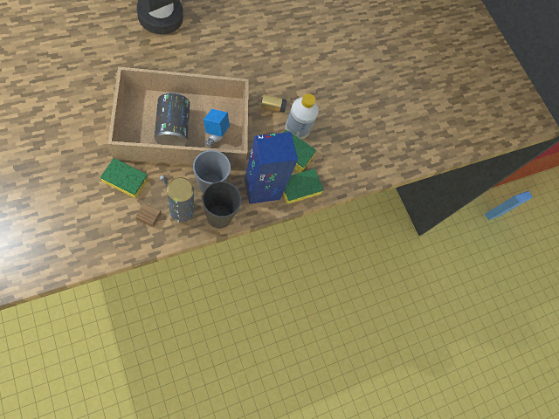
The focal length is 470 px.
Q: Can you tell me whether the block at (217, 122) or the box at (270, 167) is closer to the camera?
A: The box.
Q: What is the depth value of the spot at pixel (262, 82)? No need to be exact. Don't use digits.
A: One hundred twenty-two centimetres.
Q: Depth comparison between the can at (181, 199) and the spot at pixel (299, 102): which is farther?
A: The spot at pixel (299, 102).
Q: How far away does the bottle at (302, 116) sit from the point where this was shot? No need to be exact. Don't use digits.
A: One hundred nine centimetres.
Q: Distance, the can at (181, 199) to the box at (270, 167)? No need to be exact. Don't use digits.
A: Nineteen centimetres.
